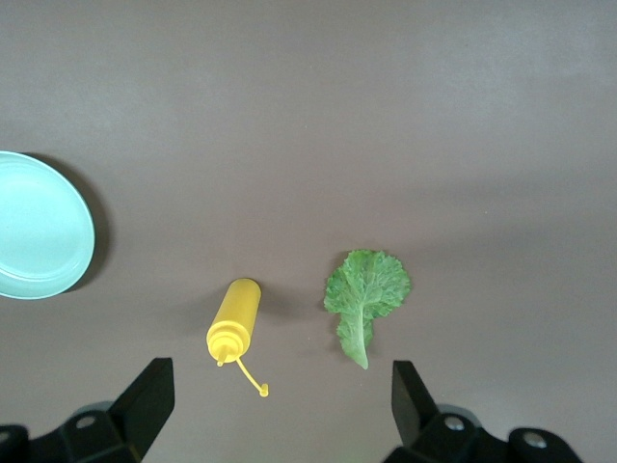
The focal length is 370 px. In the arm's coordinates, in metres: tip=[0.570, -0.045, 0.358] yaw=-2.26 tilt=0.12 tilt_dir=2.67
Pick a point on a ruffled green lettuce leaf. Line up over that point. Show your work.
Ruffled green lettuce leaf: at (367, 295)
Going straight down, the gripper lands at: (293, 216)
Error right in the picture ≈ 0.102 m
Error up in the picture ≈ -0.110 m
Picture right, in the arm's axes = (cos(yaw), sin(yaw)) = (cos(-2.26), sin(-2.26)) = (-0.636, -0.772)
Picture up, in the arm's axes = (-sin(yaw), cos(yaw)) = (0.772, -0.636)
Move = error right * picture right + error up * picture up = 0.102 * (-0.636, -0.772) + (-0.110) * (0.772, -0.636) = (-0.150, -0.009) m
Target = tip + move = (0.570, -0.045) + (-0.150, -0.009) = (0.420, -0.054) m
Length of the move = sqrt((-0.150)^2 + (-0.009)^2) = 0.150 m
Lined up already (within 0.02 m)? 0.150 >= 0.02, so no
